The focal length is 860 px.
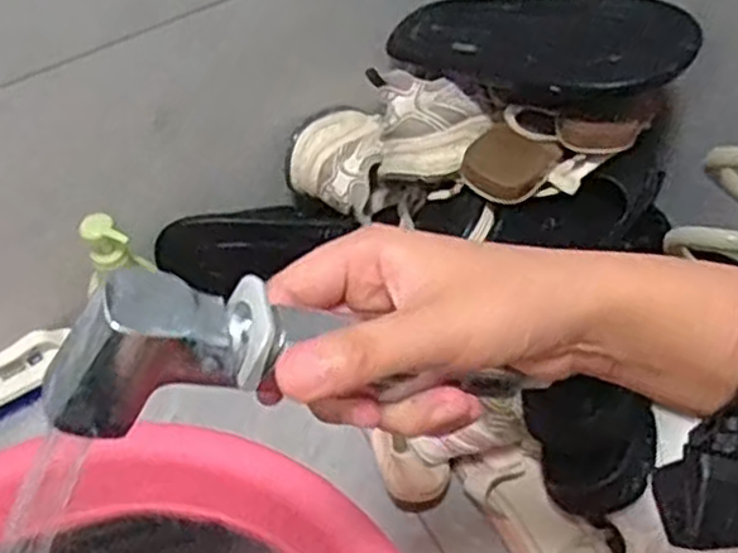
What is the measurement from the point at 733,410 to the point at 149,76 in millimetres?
595

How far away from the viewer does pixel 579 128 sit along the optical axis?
2.490 ft

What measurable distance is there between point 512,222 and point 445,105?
126 mm

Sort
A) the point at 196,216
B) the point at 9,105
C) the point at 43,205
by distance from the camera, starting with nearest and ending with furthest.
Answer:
1. the point at 9,105
2. the point at 43,205
3. the point at 196,216

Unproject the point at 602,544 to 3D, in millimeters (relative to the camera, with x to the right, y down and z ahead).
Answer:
(194, 224, 728)

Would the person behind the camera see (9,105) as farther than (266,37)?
No

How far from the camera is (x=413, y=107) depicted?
790 millimetres

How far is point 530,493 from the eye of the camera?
0.762 meters

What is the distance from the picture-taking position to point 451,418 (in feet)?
0.975

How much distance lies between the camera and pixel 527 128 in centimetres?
79.8

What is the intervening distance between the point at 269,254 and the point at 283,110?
0.486 ft

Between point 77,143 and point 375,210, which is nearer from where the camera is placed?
point 77,143

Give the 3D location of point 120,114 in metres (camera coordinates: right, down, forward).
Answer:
(-0.222, -0.145, 0.762)

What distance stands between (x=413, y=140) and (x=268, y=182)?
184 mm

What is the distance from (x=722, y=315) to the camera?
29.7 cm

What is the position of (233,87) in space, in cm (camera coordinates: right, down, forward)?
(-13.0, -18.1, 81.9)

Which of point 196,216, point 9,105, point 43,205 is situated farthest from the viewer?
point 196,216

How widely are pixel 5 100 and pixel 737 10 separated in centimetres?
61.7

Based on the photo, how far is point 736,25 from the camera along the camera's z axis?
0.746 metres

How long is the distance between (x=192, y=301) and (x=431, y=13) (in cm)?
63.4

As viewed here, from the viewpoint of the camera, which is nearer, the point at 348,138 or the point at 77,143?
the point at 77,143

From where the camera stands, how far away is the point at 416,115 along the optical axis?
2.608 ft

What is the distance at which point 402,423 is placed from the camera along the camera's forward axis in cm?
30.1
